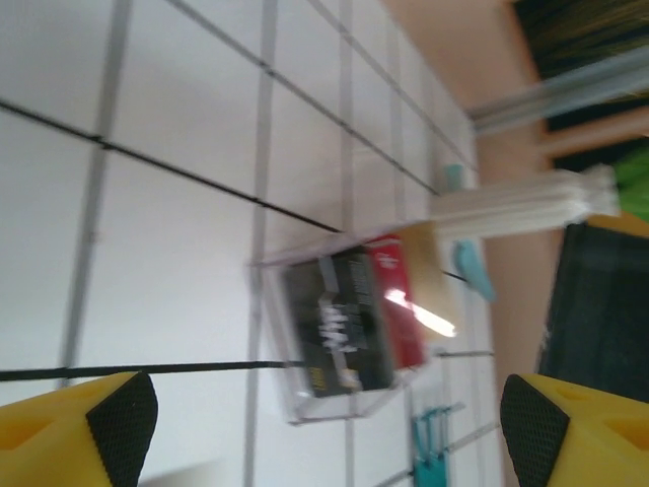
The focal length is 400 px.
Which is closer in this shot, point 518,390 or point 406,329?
point 518,390

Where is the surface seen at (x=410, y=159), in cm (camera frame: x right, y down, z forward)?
(10.1, -9.9, 46.3)

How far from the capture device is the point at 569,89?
0.655m

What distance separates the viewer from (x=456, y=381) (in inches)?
18.97

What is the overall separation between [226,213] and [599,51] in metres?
0.660

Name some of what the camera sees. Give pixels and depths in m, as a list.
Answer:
- black card [336, 326]: 0.244 m

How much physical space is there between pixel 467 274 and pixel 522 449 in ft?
1.602

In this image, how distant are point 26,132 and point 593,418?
0.201m

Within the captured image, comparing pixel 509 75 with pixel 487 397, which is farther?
pixel 509 75

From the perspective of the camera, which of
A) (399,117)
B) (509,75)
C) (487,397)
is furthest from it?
(509,75)

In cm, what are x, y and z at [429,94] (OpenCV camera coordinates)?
(14.7, -20.8, 55.1)

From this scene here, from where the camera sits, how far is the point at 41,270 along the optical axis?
0.155m

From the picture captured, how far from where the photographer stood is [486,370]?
0.578m

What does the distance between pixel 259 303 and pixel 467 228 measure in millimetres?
307

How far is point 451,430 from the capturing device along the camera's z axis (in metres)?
0.449

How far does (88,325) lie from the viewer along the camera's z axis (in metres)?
0.166

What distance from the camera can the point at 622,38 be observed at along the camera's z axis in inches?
22.71

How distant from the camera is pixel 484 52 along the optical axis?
0.590m
